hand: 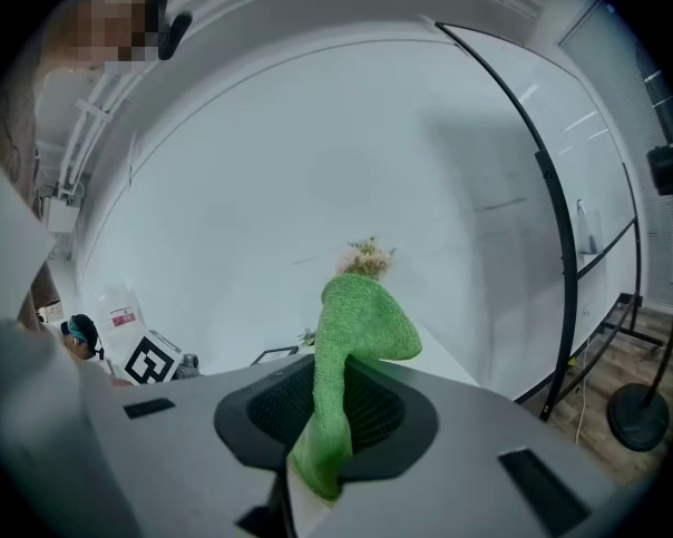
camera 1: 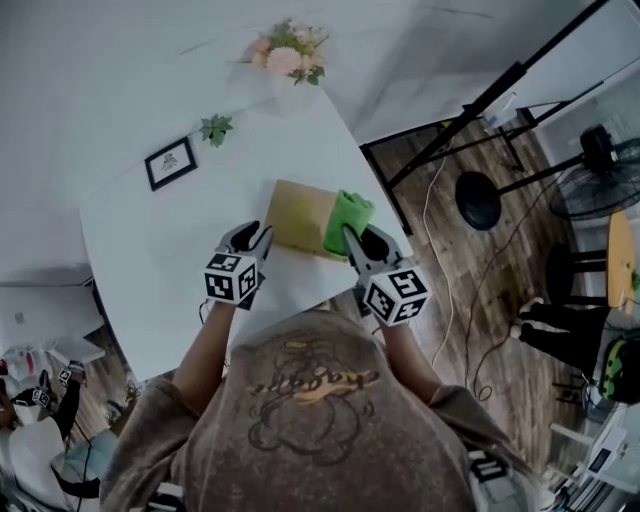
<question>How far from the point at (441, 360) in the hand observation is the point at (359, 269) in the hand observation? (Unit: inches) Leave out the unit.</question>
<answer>11.9</answer>
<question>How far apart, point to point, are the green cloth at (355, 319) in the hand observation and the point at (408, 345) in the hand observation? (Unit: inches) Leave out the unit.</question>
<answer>1.7</answer>
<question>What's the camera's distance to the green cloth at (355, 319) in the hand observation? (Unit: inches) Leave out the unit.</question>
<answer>3.9</answer>
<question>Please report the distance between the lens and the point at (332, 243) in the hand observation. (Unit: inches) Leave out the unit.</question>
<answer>22.4</answer>
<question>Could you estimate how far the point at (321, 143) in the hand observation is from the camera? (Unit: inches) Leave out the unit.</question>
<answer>21.9</answer>
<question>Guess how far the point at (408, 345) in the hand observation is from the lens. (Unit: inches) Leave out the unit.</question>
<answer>4.0</answer>
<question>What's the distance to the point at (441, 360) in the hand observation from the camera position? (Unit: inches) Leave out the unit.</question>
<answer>12.4</answer>
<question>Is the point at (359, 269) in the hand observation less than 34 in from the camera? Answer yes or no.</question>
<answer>yes</answer>
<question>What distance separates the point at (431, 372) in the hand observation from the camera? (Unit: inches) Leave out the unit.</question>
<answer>11.5</answer>
